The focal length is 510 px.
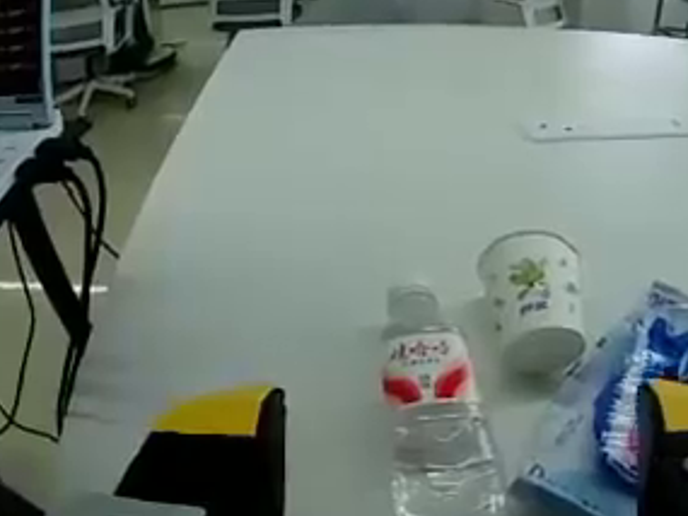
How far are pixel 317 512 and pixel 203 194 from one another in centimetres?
34.5

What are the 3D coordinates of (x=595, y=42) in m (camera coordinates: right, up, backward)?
(0.558, 0.484, -0.974)

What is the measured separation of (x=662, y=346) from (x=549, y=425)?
0.325 ft

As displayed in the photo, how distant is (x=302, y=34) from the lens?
38.94 inches

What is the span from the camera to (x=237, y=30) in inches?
100.00

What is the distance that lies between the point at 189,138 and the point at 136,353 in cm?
34.6

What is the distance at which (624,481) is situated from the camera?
0.23m

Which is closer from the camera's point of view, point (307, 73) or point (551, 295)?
point (551, 295)

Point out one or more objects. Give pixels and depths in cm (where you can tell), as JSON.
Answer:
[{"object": "paper cup", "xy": [532, 300], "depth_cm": 29.4}, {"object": "blue wipes packet", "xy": [624, 403]}, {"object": "clear water bottle", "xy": [440, 435]}, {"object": "flat white strip", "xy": [611, 129], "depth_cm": 60.2}, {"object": "white table", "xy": [399, 114], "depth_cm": 64.7}]

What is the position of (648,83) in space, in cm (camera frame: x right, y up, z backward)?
(54.2, 30.7, -75.9)

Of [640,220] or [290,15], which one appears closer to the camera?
[640,220]

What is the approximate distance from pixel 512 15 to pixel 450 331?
8.591 ft

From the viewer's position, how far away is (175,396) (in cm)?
31.6

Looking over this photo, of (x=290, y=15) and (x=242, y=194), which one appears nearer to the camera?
(x=242, y=194)

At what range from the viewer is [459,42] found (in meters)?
0.95

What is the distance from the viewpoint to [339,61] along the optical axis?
83.7 cm

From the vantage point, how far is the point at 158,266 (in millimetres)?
420

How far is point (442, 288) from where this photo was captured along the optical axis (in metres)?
0.39
